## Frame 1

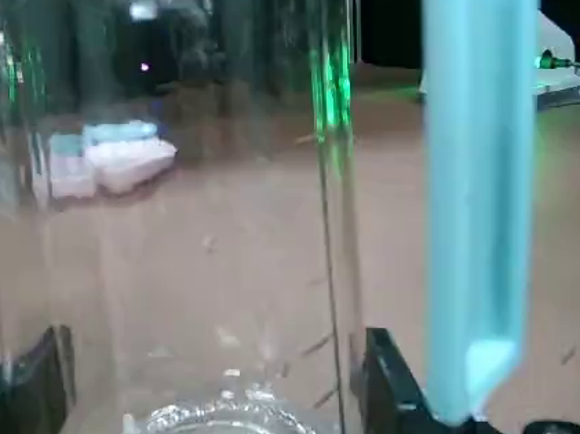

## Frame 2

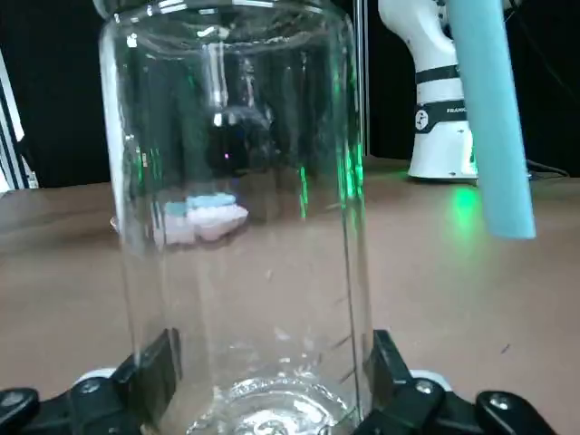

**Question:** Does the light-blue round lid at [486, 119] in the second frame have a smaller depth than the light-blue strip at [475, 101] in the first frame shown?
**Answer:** no

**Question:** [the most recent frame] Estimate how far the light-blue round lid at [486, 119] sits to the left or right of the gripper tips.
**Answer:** 7.0 cm to the right

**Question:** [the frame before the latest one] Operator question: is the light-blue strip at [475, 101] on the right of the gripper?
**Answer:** yes

